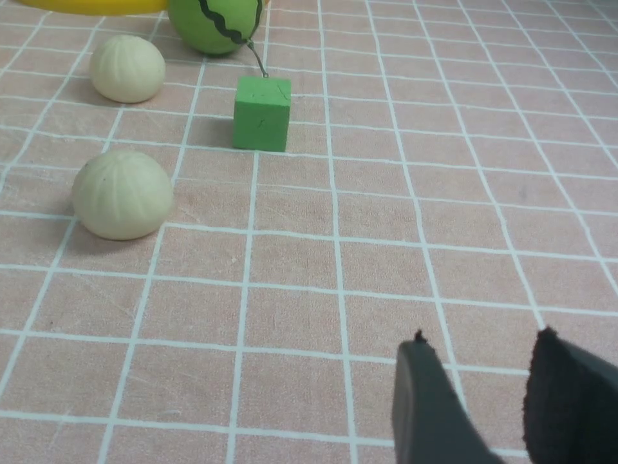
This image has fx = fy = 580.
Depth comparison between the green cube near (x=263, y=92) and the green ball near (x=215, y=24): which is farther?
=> green ball
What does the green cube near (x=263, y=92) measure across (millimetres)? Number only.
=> 36
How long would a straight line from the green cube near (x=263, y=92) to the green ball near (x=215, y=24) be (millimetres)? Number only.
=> 102
